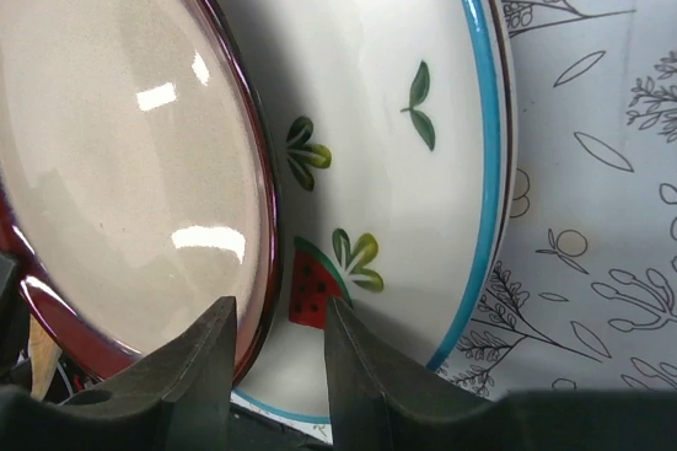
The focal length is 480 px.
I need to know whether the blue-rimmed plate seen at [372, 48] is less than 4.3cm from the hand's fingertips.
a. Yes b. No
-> b. No
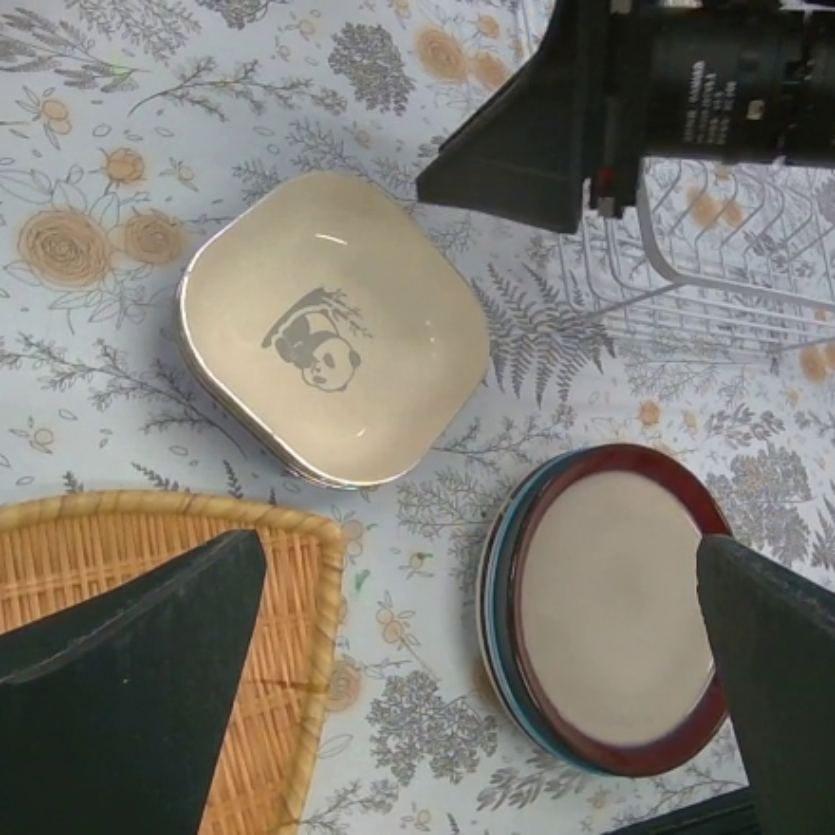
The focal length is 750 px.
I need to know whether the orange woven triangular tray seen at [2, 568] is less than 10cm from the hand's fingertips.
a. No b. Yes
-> a. No
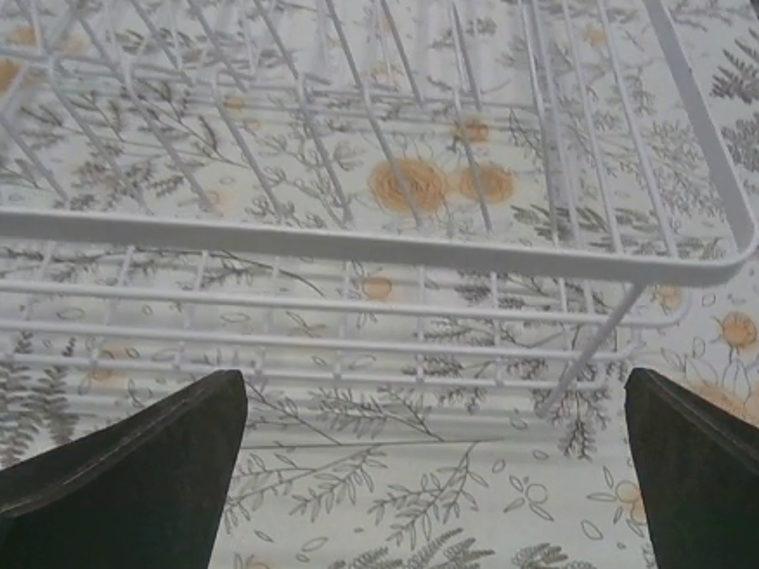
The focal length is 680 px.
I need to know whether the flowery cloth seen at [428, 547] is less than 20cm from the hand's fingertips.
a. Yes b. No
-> a. Yes
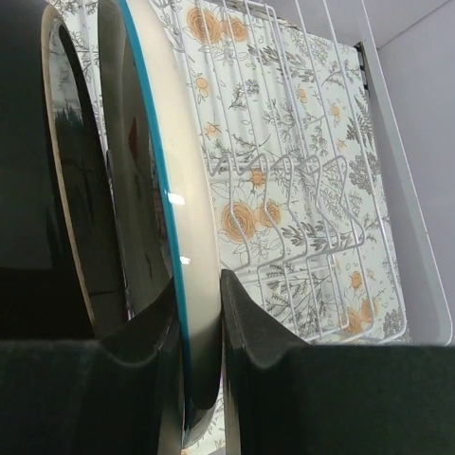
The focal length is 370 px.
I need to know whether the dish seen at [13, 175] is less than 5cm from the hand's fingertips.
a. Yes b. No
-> b. No
